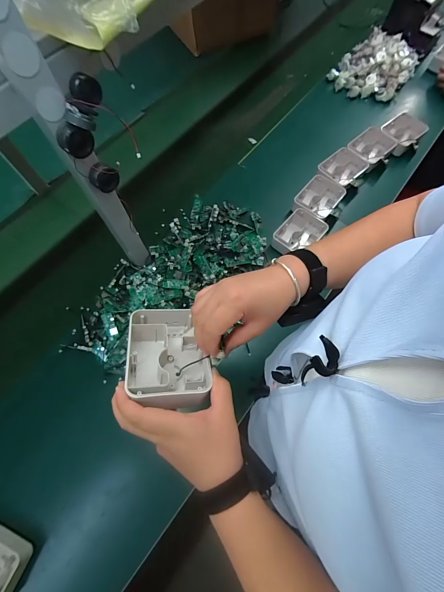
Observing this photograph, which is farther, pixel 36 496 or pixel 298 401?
pixel 36 496

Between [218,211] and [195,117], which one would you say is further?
[195,117]

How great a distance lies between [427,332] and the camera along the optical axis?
0.177 m

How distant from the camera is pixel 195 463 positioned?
0.279 meters

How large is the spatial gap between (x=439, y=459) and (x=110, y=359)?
57.7cm

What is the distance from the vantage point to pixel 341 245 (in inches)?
13.44

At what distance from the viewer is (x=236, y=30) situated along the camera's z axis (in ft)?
2.944

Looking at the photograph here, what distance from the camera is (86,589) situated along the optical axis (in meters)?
0.492

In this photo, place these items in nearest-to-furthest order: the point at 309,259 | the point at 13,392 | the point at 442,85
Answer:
the point at 309,259 → the point at 13,392 → the point at 442,85

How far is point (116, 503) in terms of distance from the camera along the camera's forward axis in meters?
0.543

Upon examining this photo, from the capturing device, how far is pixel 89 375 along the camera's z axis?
67.5 cm

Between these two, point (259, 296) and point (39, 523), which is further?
point (39, 523)

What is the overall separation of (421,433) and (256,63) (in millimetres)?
1397

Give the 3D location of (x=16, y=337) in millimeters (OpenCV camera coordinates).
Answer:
(-487, 98, 645)

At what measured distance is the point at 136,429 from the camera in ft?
0.925

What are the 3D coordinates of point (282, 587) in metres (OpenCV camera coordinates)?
(0.054, 0.263, 0.246)

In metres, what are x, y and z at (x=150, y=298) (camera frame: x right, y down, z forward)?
(-0.153, 0.004, 0.586)

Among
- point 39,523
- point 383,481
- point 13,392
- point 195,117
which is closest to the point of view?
point 383,481

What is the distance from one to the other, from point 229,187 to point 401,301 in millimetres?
726

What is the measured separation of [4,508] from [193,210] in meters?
0.749

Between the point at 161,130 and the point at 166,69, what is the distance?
0.310m

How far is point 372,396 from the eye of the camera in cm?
18.2

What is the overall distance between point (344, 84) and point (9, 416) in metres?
1.318
